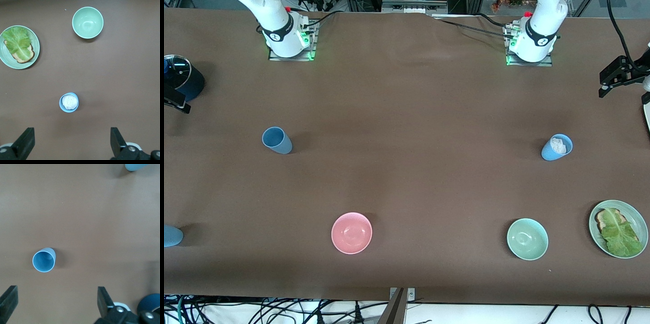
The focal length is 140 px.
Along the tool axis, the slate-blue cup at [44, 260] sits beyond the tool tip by 0.38 m.
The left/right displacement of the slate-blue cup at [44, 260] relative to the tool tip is 0.08 m left.
